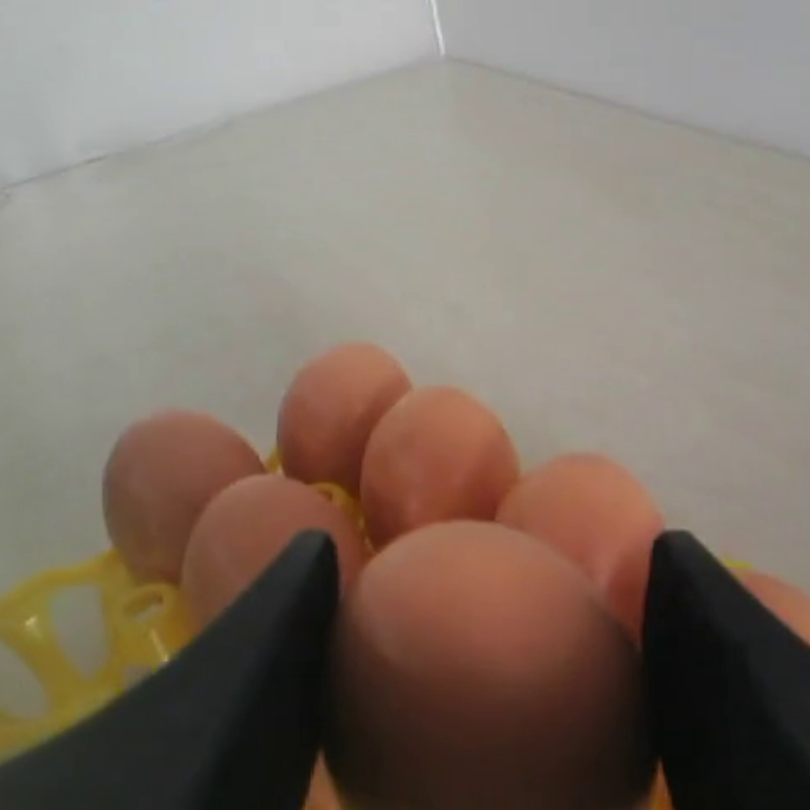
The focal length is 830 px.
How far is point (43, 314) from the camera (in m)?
0.47
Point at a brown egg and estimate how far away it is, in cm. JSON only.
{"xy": [478, 669], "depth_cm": 9.2}
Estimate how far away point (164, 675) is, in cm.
8.1
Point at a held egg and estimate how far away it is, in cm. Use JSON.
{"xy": [436, 454], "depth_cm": 19.9}
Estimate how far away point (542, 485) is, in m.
0.18
